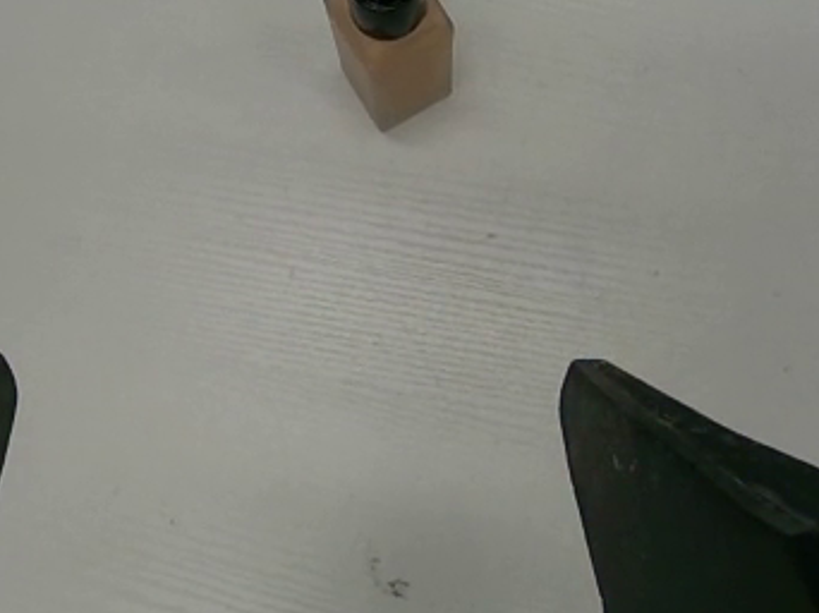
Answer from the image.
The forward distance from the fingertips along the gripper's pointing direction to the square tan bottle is 150 millimetres.
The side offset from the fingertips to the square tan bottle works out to 26 millimetres to the right.
